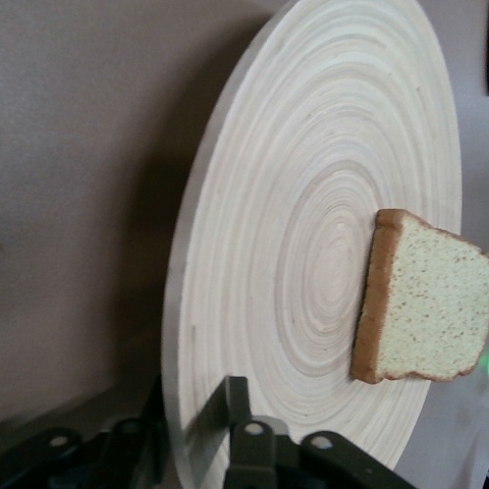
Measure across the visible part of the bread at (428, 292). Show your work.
True size ~ 10.5 cm
Opposite edges: (413, 377), (440, 229)
Size in the image = sqrt((440 - 413)**2 + (377 - 229)**2) = 150 px
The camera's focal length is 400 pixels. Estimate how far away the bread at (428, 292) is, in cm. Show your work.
Distance = focal length * true size / size in the image = 400 * 10.5 / 150 = 28.0 cm
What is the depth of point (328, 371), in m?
0.239
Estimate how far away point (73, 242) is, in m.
0.122
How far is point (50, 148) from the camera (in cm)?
11.4
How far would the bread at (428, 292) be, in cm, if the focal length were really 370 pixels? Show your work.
Distance = focal length * true size / size in the image = 370 * 10.5 / 150 = 25.9 cm
